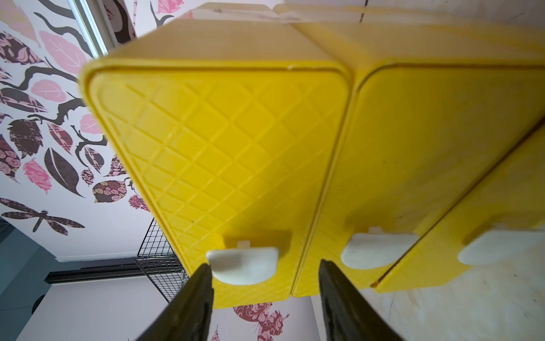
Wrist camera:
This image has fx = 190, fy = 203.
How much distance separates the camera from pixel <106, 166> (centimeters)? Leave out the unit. 49
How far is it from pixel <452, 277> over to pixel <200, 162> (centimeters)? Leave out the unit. 23
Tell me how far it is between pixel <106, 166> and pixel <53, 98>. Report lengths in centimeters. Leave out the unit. 17
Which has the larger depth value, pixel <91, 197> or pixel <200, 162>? pixel <91, 197>
